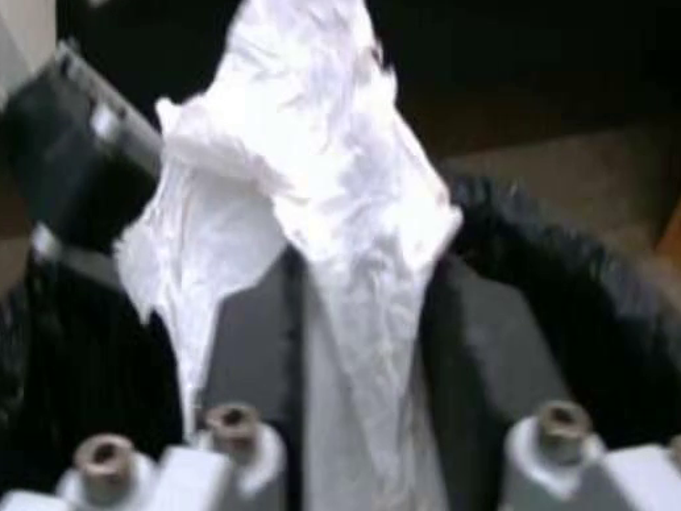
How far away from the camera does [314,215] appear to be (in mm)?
115

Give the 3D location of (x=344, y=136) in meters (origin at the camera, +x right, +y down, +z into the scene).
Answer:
(0.000, -0.016, 0.119)

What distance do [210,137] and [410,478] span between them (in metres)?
0.060

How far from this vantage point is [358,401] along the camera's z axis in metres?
0.111

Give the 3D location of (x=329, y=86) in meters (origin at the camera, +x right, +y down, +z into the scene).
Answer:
(-0.002, -0.023, 0.121)

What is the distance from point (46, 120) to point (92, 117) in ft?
0.045

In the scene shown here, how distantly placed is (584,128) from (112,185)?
109.9 centimetres

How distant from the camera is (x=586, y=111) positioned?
3.951 ft

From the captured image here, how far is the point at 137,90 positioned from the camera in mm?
728

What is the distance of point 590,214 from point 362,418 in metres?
0.973

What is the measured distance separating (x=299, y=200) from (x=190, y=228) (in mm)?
26

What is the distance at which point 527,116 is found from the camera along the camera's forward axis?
1.161m

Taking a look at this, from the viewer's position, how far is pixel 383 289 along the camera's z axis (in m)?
0.114

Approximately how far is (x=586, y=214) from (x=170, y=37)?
652 millimetres

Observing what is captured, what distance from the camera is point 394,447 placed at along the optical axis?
11.3cm

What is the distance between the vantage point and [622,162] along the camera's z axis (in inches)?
43.93

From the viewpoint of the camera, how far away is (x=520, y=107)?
1.172 m

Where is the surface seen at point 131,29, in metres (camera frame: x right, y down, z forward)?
(-0.224, -0.180, 0.680)
